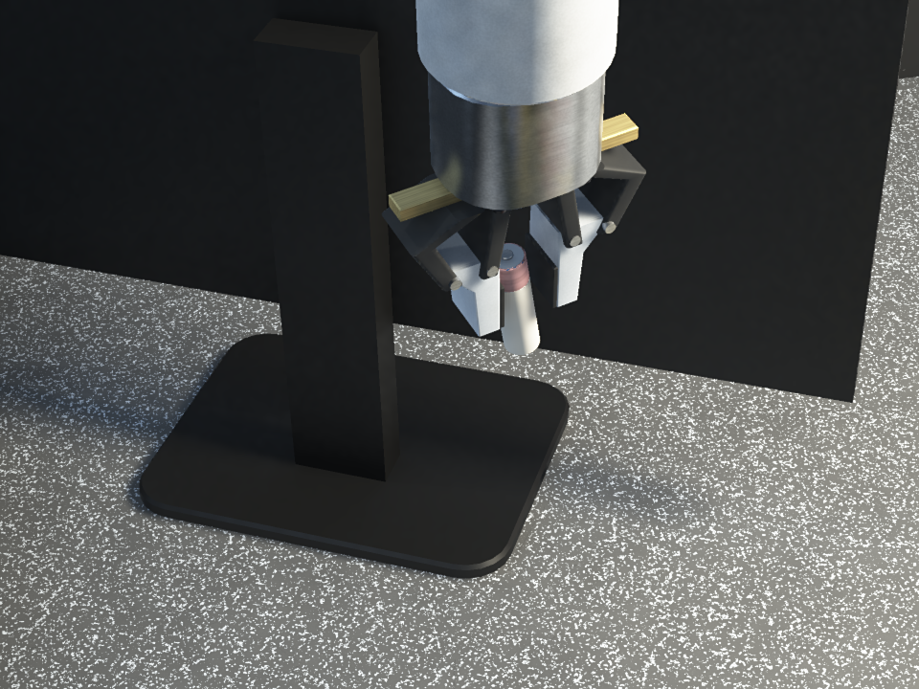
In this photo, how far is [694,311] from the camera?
0.93 metres

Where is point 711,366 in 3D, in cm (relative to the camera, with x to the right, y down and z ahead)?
(13.1, 1.1, 94.2)

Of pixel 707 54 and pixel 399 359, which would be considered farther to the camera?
pixel 399 359

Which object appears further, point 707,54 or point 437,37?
point 707,54

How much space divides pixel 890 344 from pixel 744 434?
0.13 metres

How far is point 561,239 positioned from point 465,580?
1.143 ft

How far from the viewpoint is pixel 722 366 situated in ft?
3.08

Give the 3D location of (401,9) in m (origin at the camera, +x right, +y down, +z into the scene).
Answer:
(-0.028, -0.162, 0.874)

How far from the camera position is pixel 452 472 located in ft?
3.39

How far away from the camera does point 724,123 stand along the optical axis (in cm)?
85.7

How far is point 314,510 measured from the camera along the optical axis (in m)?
1.01

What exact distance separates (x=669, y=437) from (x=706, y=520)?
2.87 inches

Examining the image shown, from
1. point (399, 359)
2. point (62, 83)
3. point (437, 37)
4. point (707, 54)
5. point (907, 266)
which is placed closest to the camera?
point (437, 37)

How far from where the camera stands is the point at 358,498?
3.337ft

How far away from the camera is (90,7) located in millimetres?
930

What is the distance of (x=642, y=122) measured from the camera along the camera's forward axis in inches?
34.25

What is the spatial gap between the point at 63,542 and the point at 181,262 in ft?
0.55

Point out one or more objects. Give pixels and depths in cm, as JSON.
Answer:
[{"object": "monitor", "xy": [303, 182], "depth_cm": 92.0}]
